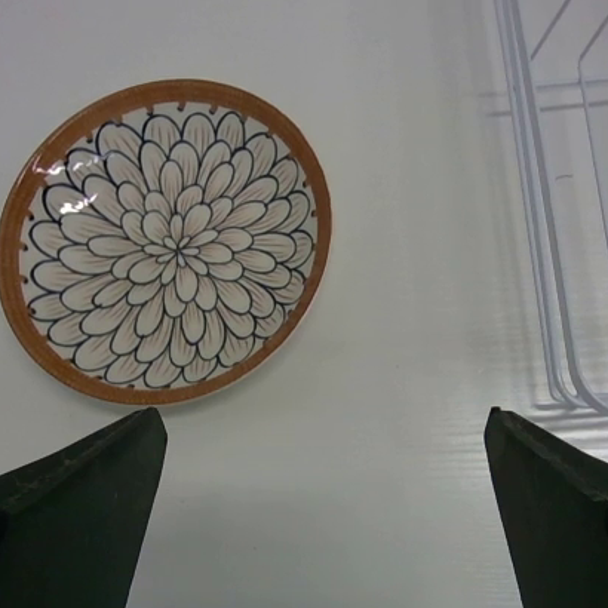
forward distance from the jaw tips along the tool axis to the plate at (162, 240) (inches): 8.3
